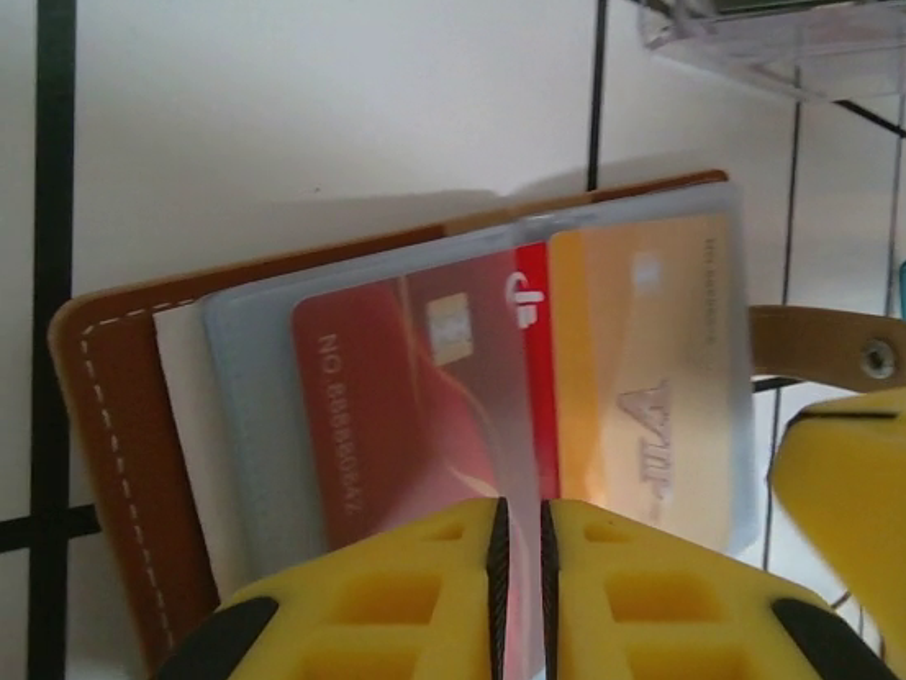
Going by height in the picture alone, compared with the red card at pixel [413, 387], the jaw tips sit lower.
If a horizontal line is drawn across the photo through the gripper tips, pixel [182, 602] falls below it.
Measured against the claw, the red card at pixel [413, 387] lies left.
